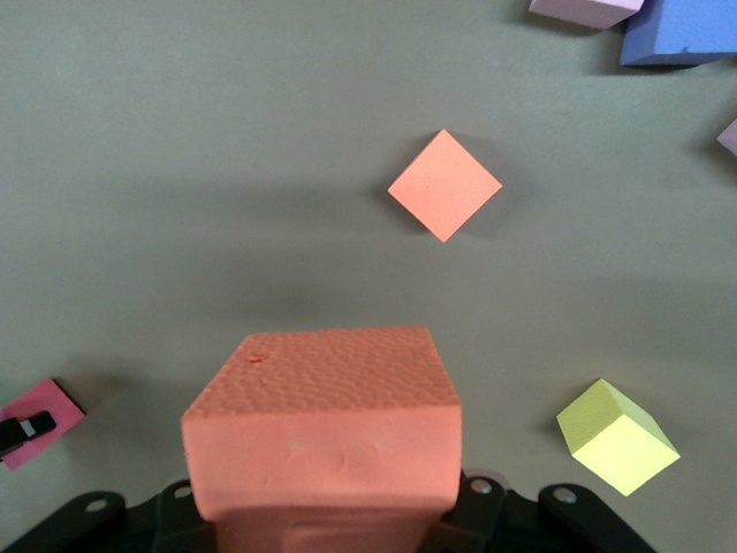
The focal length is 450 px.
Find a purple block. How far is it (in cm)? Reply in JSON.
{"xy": [600, 17], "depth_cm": 30.6}
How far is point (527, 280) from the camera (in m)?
0.40
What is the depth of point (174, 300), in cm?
45.3
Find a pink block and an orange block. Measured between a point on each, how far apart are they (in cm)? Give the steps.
Pink block: pixel (443, 187), depth ≈ 32.3 cm
Orange block: pixel (324, 432), depth ≈ 9.3 cm
Offset in the image plane ≈ 11.6 cm
Depth offset = 32.3 − 9.3 = 23.0 cm
Straight-line distance = √(offset in the image plane² + depth offset²) = √(11.6² + 23.0²) = 25.8 cm
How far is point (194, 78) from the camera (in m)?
0.38
